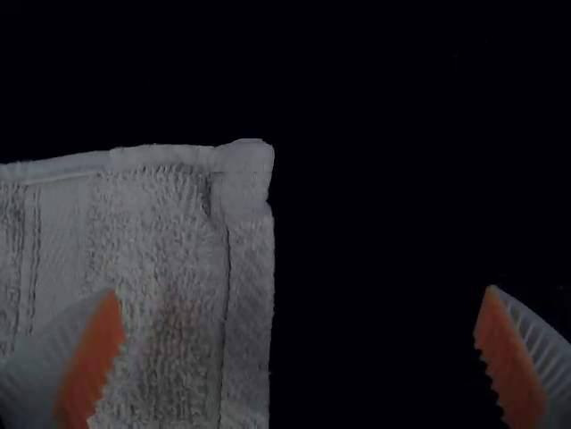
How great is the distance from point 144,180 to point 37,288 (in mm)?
49

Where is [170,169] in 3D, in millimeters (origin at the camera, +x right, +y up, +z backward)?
(-35, 16, -138)

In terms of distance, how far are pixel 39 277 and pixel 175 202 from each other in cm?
5.2

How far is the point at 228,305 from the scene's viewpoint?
12.8 centimetres

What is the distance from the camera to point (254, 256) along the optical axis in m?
0.129

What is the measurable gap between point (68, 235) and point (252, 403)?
0.074m

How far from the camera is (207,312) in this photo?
128 mm

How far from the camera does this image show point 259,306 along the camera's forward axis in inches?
5.01

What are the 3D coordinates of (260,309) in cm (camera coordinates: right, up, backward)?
(-0.8, -2.2, -12.7)

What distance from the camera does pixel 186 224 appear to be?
0.133m

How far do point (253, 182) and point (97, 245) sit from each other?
0.050 m

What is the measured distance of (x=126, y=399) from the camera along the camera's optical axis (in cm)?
12.4

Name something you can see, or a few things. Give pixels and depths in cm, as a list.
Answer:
- towel (170, 269): 13.1 cm

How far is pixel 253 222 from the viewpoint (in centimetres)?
13.0

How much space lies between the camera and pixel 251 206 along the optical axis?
13.1 cm
